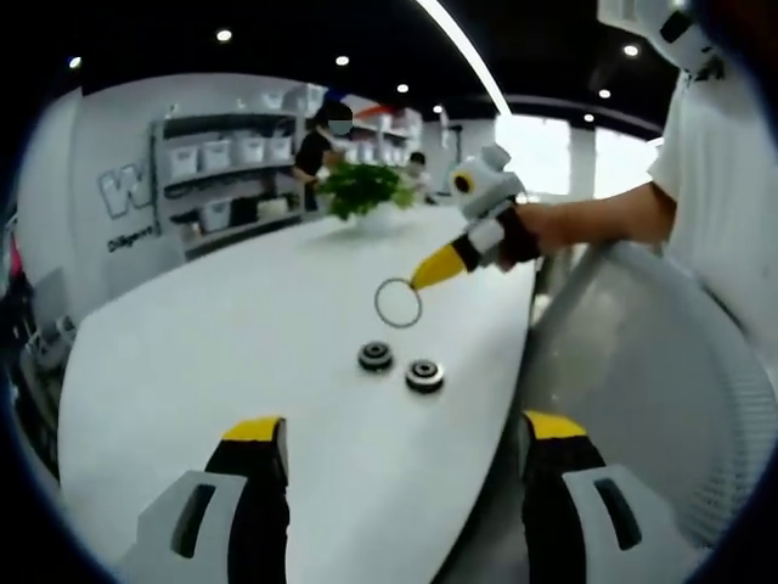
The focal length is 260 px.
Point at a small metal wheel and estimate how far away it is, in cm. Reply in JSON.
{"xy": [426, 374], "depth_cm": 27.1}
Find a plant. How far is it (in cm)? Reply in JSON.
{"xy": [358, 187], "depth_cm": 83.7}
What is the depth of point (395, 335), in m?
0.373
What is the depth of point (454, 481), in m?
0.174
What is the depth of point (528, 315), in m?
0.409
